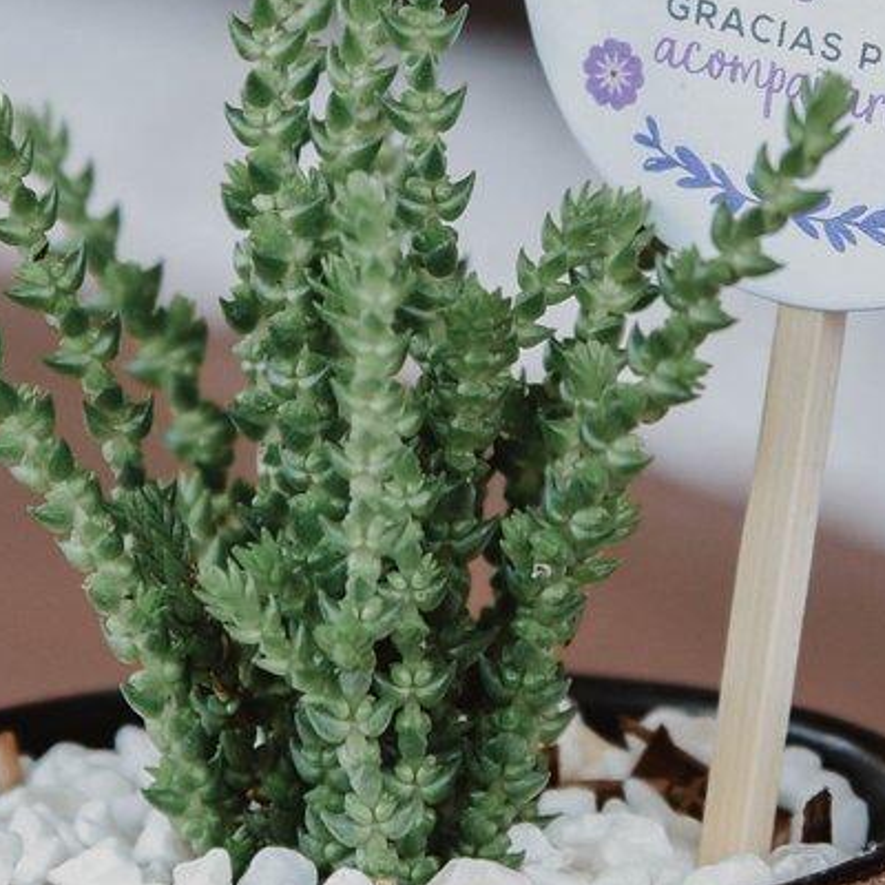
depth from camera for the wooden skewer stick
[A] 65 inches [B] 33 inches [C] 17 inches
C
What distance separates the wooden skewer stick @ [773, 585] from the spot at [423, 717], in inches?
1 inch
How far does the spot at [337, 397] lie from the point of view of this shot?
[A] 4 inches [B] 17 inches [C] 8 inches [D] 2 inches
B
